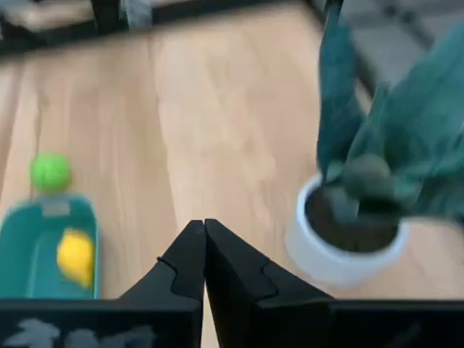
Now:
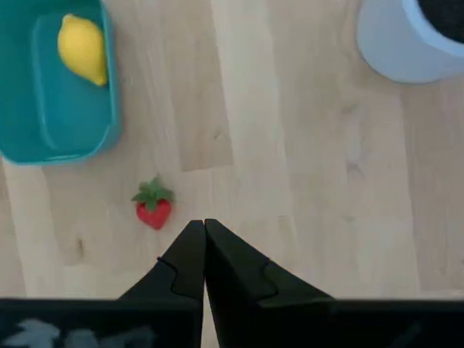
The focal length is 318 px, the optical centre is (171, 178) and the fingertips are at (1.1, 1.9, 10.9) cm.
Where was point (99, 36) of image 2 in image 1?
[91, 246]
